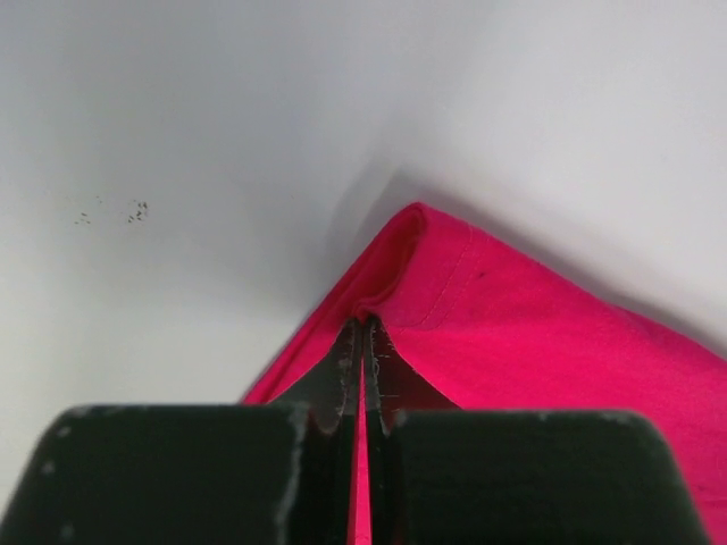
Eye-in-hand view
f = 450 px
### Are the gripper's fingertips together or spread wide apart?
Together at the tips

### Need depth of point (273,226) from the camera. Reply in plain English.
Estimated at 132 mm.

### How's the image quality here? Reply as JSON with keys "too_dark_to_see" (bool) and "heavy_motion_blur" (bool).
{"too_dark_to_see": false, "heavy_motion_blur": false}

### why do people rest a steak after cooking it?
Resting lets the juices settle so less runs out when the steak is cut.

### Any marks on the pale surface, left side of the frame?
Yes, there are a few small clusters of dark specks on it.

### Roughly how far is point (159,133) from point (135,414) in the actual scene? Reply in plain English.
Somewhere around 97 mm.

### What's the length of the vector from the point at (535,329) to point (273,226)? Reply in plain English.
It's about 95 mm.

